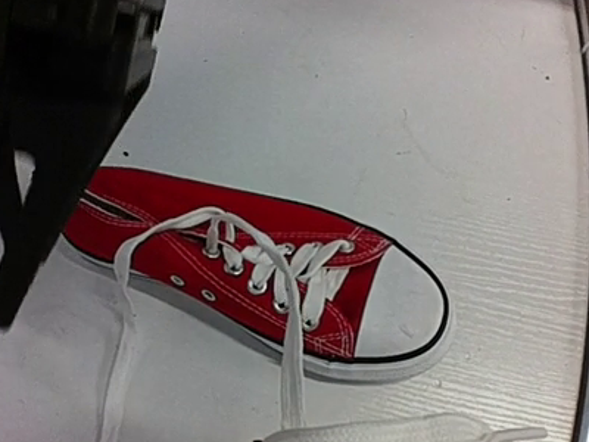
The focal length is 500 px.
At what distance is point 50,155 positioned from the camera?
10.1cm

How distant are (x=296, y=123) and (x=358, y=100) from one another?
0.164 feet

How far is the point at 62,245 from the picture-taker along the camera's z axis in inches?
12.56

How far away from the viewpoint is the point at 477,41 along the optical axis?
38.8 centimetres

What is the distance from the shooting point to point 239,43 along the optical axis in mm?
392

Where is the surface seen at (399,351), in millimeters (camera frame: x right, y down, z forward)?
(53, 65, 242)

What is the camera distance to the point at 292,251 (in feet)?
0.891

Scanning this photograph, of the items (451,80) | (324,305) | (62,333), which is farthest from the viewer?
(451,80)

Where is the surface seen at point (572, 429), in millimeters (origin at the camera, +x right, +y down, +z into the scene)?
(170, 127, 256)

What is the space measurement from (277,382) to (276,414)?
0.019 m

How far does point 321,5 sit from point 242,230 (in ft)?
0.813

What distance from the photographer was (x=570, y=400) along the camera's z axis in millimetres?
264

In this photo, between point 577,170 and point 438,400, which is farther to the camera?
point 577,170

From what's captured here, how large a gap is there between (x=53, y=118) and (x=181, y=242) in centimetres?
16.3

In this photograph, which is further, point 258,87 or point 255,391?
point 258,87

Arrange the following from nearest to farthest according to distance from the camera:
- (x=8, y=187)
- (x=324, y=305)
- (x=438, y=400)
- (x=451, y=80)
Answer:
(x=8, y=187)
(x=324, y=305)
(x=438, y=400)
(x=451, y=80)

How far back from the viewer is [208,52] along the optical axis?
1.278 feet

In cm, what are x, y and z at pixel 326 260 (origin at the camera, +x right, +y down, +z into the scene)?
(1.6, 2.0, 25.9)

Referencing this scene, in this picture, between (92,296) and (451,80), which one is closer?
(92,296)

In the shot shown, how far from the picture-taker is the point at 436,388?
0.898ft

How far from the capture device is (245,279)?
0.826 ft

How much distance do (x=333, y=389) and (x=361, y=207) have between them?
11.8cm

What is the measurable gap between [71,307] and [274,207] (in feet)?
0.485
